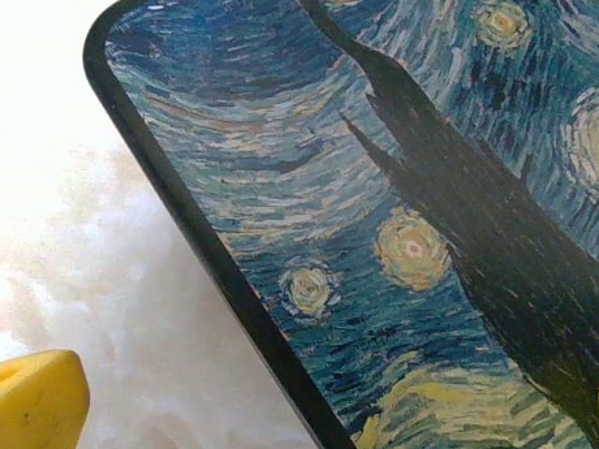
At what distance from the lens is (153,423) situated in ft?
0.571

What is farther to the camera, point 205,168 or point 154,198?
point 154,198

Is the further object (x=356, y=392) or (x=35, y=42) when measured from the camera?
(x=35, y=42)

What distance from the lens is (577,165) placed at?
99mm

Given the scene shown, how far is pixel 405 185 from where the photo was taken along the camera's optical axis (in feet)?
0.325

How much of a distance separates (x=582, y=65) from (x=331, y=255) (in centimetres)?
6.8

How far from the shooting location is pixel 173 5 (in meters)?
0.108

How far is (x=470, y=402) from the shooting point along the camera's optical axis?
9.1 centimetres

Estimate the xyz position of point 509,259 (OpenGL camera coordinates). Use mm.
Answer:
(41, -7, -96)

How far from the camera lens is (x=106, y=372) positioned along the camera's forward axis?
17.7 cm

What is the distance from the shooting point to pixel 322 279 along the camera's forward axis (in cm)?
9.6

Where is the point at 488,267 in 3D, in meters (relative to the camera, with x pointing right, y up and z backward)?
(0.036, -0.008, -0.096)

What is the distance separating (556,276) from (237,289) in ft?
0.199

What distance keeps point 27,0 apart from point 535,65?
0.195 meters

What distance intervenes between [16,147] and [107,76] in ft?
0.355

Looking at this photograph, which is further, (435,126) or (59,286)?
(59,286)

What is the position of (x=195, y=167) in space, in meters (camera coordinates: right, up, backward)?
(-0.020, 0.011, -0.101)

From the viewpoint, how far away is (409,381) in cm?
9.2

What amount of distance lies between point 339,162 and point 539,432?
6.2 cm

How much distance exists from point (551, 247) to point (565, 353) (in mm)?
20

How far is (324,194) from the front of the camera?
99 millimetres
